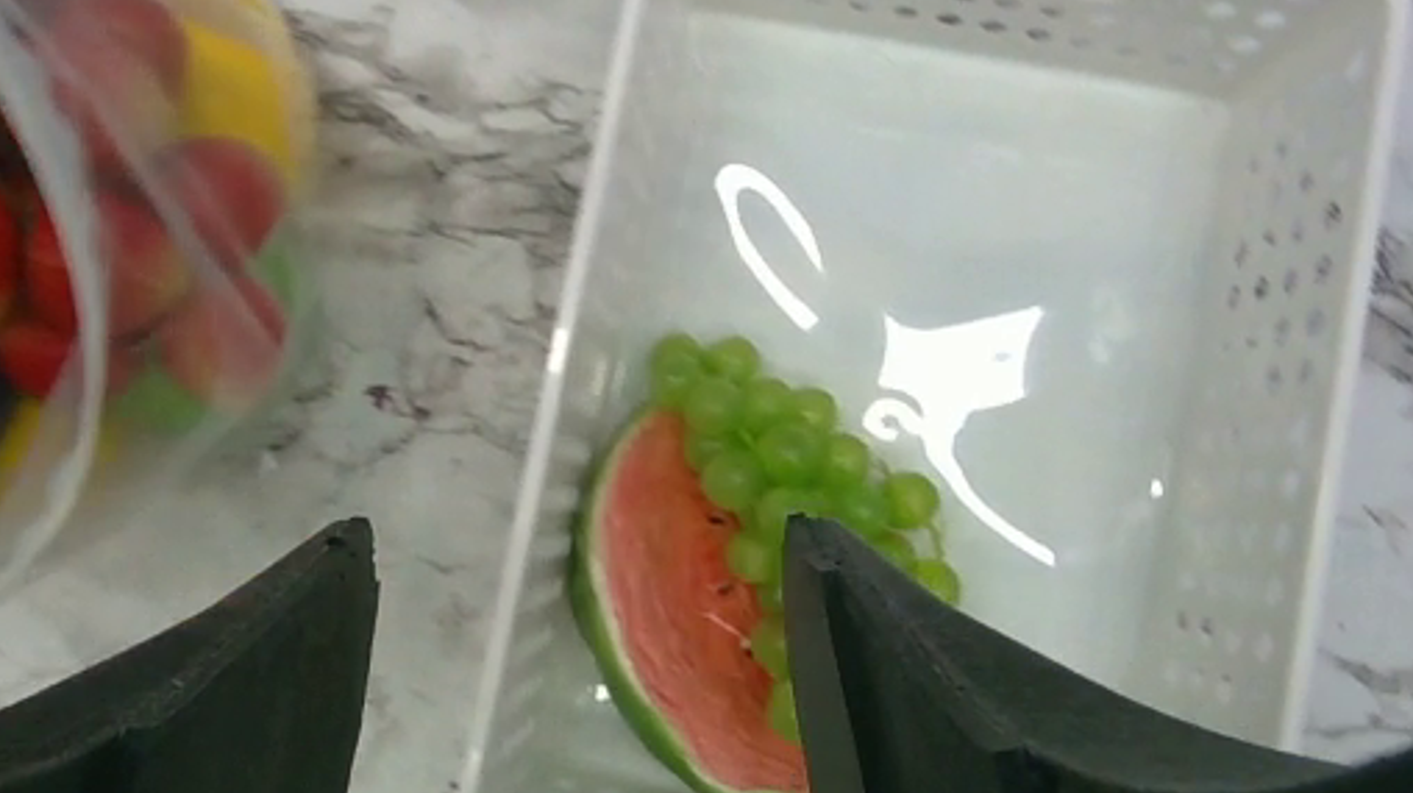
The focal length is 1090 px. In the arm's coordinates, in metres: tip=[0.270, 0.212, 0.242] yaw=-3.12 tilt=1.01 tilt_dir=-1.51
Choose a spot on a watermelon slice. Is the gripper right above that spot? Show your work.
Watermelon slice: pixel (663, 610)
Where the gripper would land: (658, 549)
Error right in the picture ≈ 0.002 m
Error up in the picture ≈ -0.019 m
Picture right, in the arm's axes = (cos(yaw), sin(yaw)) = (cos(-3.12), sin(-3.12)) = (-1.000, -0.022)
Picture up, in the arm's axes = (-sin(yaw), cos(yaw)) = (0.022, -1.000)
Move = error right × picture right + error up × picture up = 0.002 × (-1.000, -0.022) + (-0.019) × (0.022, -1.000) = (-0.002, 0.019) m
Goal = tip + move = (0.270, 0.212) + (-0.002, 0.019) = (0.268, 0.231) m
Length of the move = √((-0.002)² + 0.019²) = 0.019 m
Lined up (within 0.02 m)? 0.019 < 0.02, so yes
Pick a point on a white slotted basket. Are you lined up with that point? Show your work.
White slotted basket: pixel (1022, 157)
Where the gripper would land: (658, 549)
Error right in the picture ≈ 0.128 m
Error up in the picture ≈ 0.131 m
Picture right, in the arm's axes = (cos(yaw), sin(yaw)) = (cos(-3.12), sin(-3.12)) = (-1.000, -0.022)
Picture up, in the arm's axes = (-sin(yaw), cos(yaw)) = (0.022, -1.000)
Move = error right × picture right + error up × picture up = 0.128 × (-1.000, -0.022) + 0.131 × (0.022, -1.000) = (-0.125, -0.134) m
Goal = tip + move = (0.270, 0.212) + (-0.125, -0.134) = (0.145, 0.078) m
Length of the move = √((-0.125)² + (-0.134)²) = 0.183 m
Lined up (within 0.02 m)? 0.183 ≥ 0.02, so no
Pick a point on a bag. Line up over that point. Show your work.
Bag: pixel (76, 157)
Where the gripper would land: (658, 549)
Error right in the picture ≈ -0.092 m
Error up in the picture ≈ 0.069 m
Picture right, in the arm's axes = (cos(yaw), sin(yaw)) = (cos(-3.12), sin(-3.12)) = (-1.000, -0.022)
Picture up, in the arm's axes = (-sin(yaw), cos(yaw)) = (0.022, -1.000)
Move = error right × picture right + error up × picture up = -0.092 × (-1.000, -0.022) + 0.069 × (0.022, -1.000) = (0.094, -0.067) m
Goal = tip + move = (0.270, 0.212) + (0.094, -0.067) = (0.364, 0.145) m
Length of the move = √(0.094² + (-0.067)²) = 0.115 m
Lined up before the move (within 0.02 m)? 0.115 ≥ 0.02, so no
